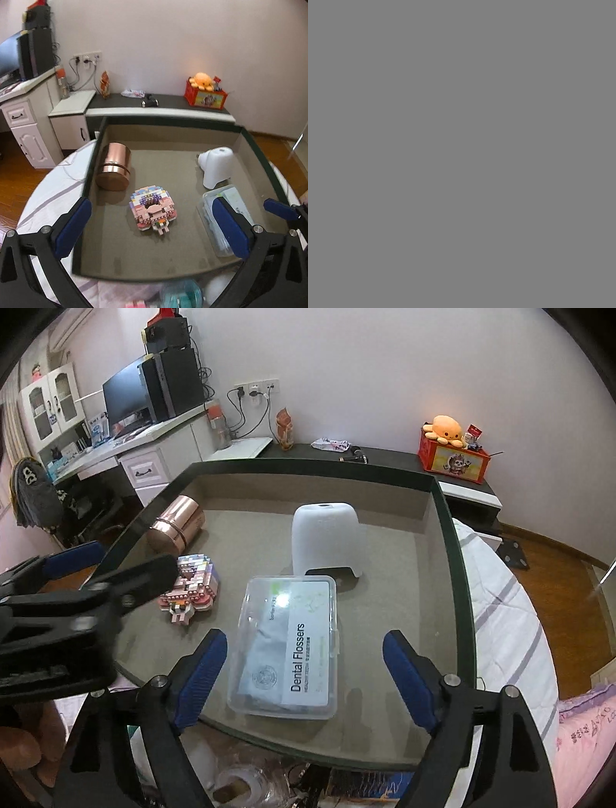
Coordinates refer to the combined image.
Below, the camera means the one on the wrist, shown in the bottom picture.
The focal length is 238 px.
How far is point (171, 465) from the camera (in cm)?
87.1
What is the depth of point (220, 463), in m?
0.25
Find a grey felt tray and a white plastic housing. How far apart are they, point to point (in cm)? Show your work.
Grey felt tray: pixel (447, 508), depth ≈ 16.2 cm
White plastic housing: pixel (327, 538), depth ≈ 17.3 cm
Gap across the image ≈ 10.1 cm
Depth gap = 17.3 − 16.2 = 1.1 cm
Straight-line distance = √(gap across the image² + depth gap²) = √(10.1² + 1.1²) = 10.2 cm
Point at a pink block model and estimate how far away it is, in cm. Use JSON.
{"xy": [191, 591], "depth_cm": 16.7}
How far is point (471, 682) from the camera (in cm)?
8.4
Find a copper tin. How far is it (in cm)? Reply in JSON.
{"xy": [176, 529], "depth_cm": 20.1}
